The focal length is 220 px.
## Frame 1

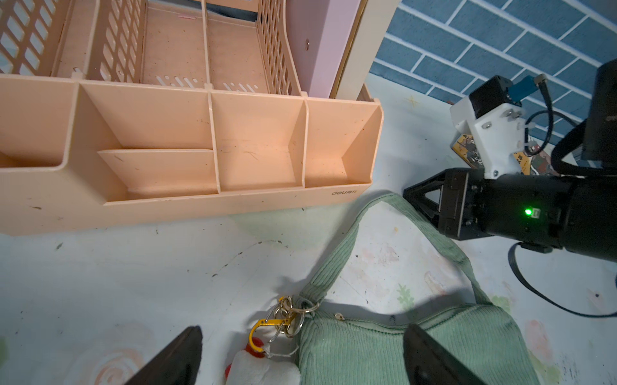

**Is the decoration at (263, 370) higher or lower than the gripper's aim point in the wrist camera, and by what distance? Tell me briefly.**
Roughly 96 mm down.

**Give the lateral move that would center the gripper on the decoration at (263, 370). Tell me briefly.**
It's 30 mm to the left.

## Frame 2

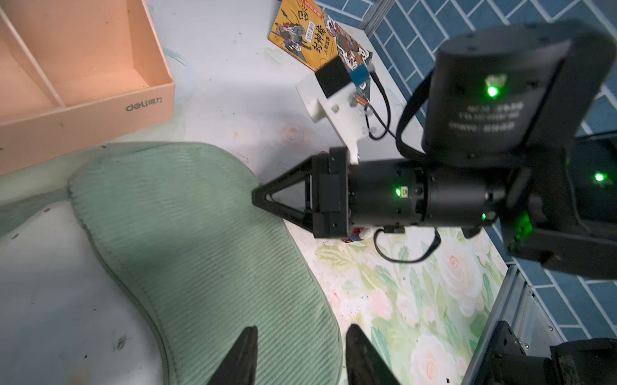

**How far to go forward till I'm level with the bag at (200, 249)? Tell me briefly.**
Approximately 91 mm.

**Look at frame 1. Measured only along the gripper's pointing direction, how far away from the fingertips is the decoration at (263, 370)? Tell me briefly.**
Roughly 33 mm.

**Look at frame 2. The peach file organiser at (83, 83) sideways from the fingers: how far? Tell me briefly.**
For the peach file organiser at (83, 83): 197 mm to the left.

